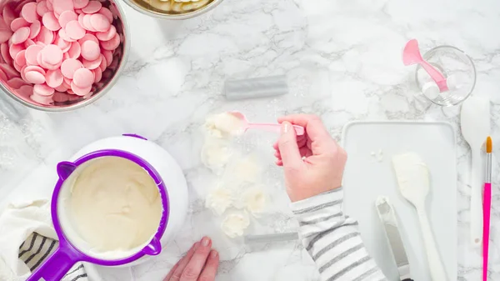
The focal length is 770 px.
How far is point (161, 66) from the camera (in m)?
1.067
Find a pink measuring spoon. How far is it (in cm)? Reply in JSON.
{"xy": [263, 125], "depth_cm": 104.7}
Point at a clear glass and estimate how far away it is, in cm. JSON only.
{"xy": [452, 75], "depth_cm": 106.5}
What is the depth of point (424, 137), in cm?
107.3
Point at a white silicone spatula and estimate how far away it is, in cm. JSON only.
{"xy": [475, 140], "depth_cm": 106.8}
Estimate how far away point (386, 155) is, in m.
1.073
